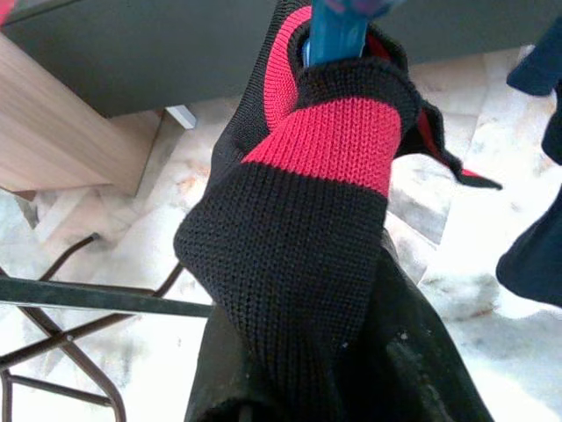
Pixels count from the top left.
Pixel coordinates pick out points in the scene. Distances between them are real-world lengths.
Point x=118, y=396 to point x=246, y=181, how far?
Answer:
876 mm
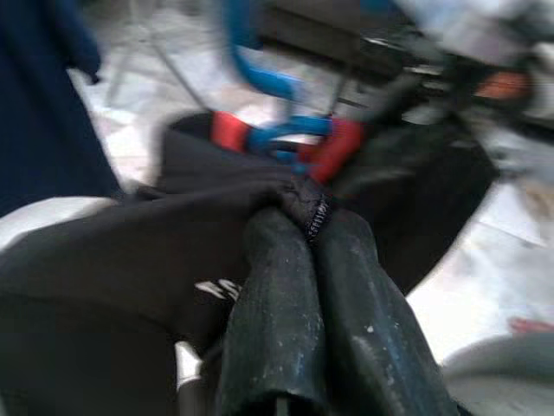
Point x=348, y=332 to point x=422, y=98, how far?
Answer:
151 mm
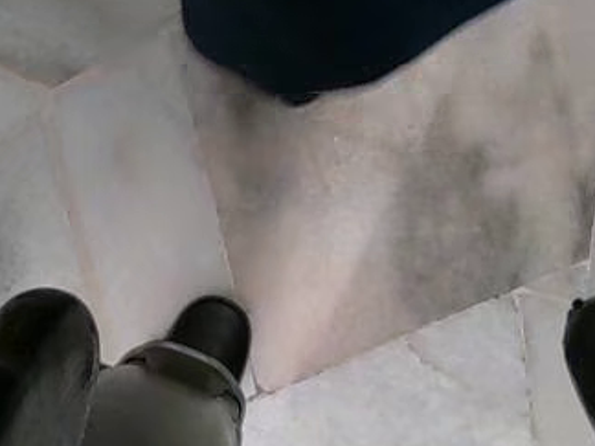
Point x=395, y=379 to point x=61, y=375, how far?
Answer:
571 mm
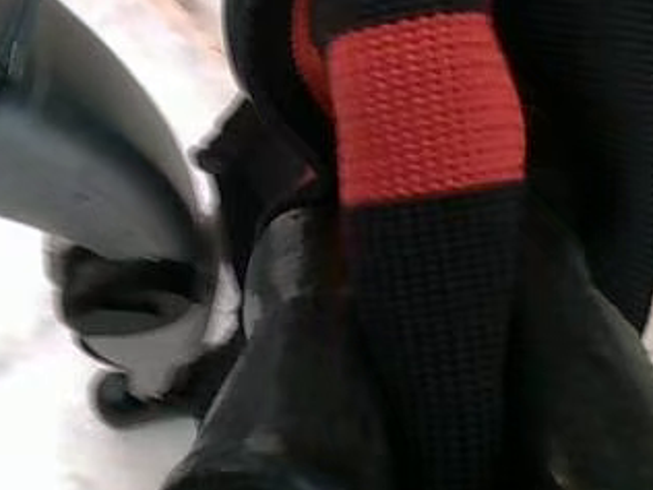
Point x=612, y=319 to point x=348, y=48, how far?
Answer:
29 mm
